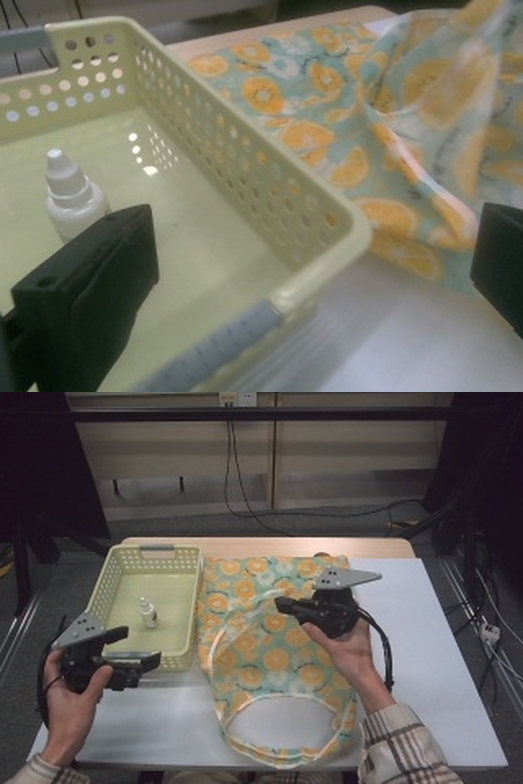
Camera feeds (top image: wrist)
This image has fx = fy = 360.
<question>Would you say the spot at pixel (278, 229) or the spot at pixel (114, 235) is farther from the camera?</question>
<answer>spot at pixel (278, 229)</answer>
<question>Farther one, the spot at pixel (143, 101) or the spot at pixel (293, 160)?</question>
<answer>spot at pixel (143, 101)</answer>
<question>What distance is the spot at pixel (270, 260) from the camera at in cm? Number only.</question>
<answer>24.4</answer>
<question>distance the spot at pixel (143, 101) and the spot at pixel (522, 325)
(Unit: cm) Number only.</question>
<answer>34.2</answer>
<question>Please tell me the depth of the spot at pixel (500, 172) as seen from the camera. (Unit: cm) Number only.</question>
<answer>31.6</answer>
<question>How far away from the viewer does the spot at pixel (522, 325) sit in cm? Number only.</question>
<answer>7.4</answer>
